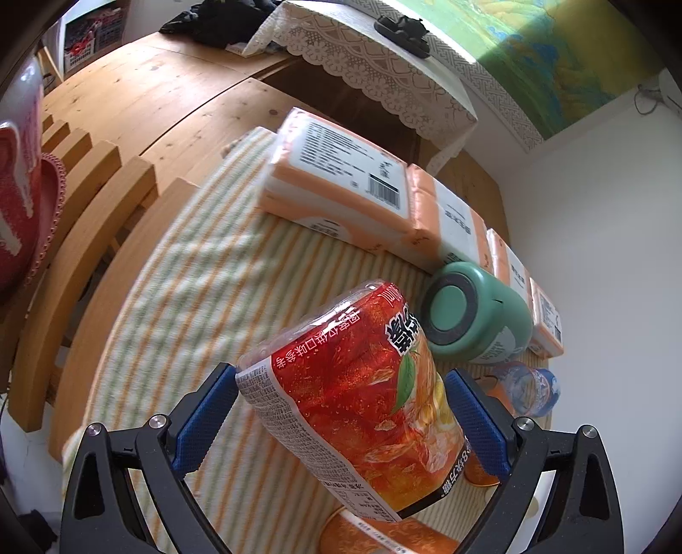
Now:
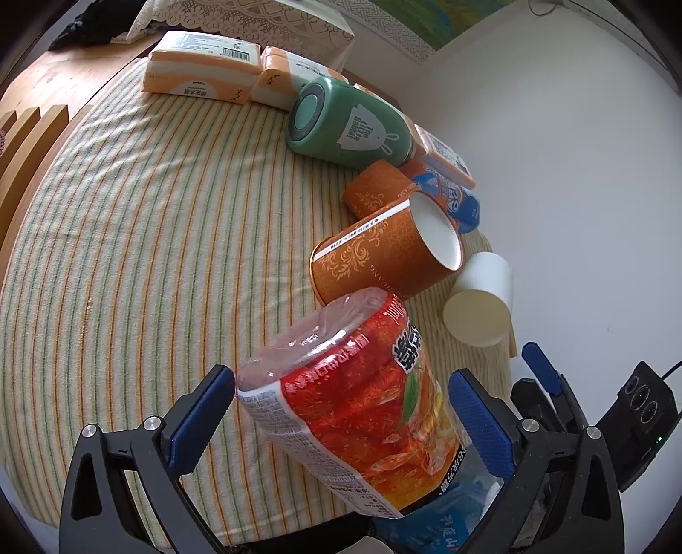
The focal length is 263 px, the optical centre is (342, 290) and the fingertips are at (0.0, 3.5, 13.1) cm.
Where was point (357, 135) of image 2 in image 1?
[489, 356]
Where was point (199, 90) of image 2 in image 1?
[330, 230]
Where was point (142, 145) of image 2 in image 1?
[254, 314]
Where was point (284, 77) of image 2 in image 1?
[433, 241]
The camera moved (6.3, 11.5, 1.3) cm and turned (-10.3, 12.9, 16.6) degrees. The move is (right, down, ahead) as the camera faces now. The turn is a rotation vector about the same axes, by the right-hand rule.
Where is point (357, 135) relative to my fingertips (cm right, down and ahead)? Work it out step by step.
Same point in image 1: (489, 356)
Lens distortion: too large to triangulate
Depth by eye ≈ 18.7 cm
Right of the camera ≈ 1.2 cm
Down from the camera ≈ -12.6 cm
Offset = (right, down, depth) - fingertips = (1.2, -12.6, 18.7) - (0.0, 3.5, 13.1) = (1.2, -16.1, 5.6) cm
Is that point where the fingertips would close? no
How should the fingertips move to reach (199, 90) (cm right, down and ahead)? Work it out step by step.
Same point in image 1: (330, 230)
Lens distortion: too large to triangulate
Depth by eye ≈ 15.9 cm
Right of the camera ≈ -12.9 cm
Down from the camera ≈ -18.1 cm
Offset = (right, down, depth) - fingertips = (-12.9, -18.1, 15.9) - (0.0, 3.5, 13.1) = (-12.9, -21.6, 2.8) cm
Is that point where the fingertips would close? no
